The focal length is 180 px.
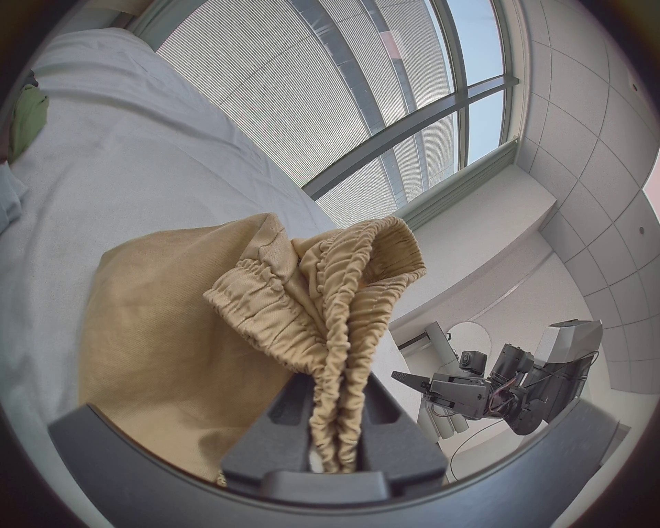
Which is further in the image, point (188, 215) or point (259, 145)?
point (259, 145)

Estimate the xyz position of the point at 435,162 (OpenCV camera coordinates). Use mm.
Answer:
(1054, -1007, 1471)

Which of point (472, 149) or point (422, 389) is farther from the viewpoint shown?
point (472, 149)

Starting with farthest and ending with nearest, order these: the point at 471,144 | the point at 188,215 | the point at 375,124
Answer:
the point at 471,144 → the point at 375,124 → the point at 188,215

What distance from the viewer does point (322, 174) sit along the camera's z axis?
50.59 inches

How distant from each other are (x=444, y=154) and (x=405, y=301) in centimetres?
159.7

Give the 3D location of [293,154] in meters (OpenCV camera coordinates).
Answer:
(-0.242, -0.740, 1.086)

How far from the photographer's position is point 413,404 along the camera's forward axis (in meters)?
0.55

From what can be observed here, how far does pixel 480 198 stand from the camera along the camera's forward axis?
1681 millimetres

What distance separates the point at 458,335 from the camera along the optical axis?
6.863ft

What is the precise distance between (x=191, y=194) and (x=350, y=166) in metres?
1.20

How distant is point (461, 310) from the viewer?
1996 mm

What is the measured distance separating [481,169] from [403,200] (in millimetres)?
1056

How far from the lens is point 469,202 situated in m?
1.73

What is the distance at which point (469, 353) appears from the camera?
0.688ft

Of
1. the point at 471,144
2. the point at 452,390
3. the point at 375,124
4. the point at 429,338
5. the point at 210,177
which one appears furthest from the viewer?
the point at 429,338

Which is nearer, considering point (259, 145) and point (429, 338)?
point (259, 145)

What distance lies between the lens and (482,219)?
5.367ft

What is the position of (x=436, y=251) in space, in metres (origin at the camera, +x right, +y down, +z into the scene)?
(1.181, -0.141, 1.799)

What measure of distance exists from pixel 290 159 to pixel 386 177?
83.0cm

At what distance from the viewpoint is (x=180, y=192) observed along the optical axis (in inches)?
8.79

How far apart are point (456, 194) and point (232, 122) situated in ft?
7.09

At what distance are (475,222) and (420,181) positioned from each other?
83.7 centimetres
